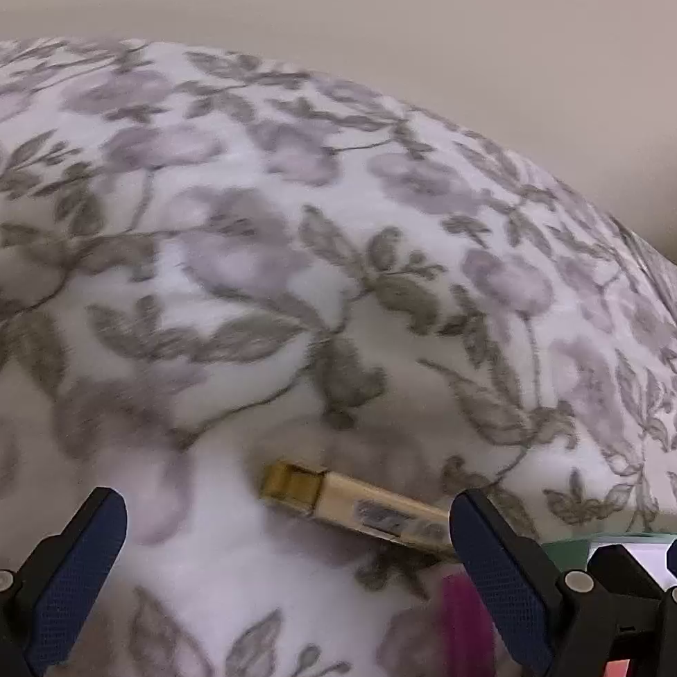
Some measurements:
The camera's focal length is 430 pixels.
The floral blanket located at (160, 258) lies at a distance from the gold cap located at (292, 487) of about 10.9 cm.
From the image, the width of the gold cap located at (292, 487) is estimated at 1.9 cm.
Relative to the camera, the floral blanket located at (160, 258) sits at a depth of 17.1 cm.
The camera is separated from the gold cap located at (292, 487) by 13.4 cm.
